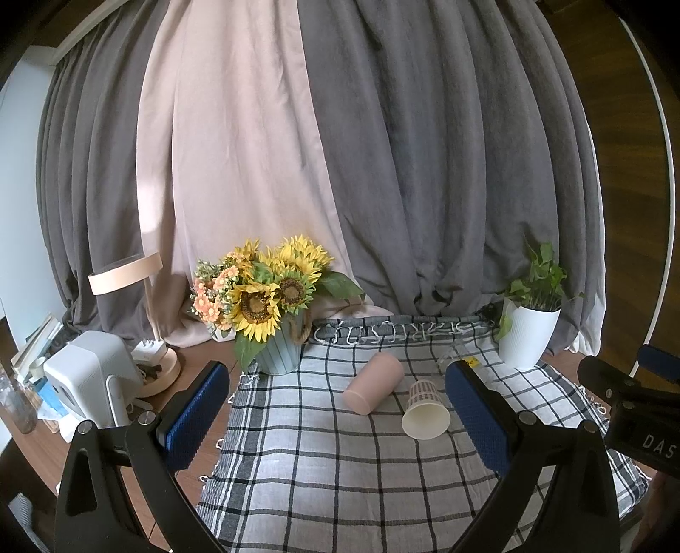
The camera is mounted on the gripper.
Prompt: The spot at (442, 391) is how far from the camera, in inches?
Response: 17.8 in

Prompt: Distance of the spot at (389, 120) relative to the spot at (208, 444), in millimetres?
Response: 705 mm

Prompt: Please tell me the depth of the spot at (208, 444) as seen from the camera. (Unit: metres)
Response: 0.348 m

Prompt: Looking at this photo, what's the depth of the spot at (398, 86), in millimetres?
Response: 404 mm

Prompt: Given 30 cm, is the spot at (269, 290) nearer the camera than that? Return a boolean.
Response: false

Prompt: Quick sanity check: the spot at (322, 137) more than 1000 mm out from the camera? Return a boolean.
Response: false

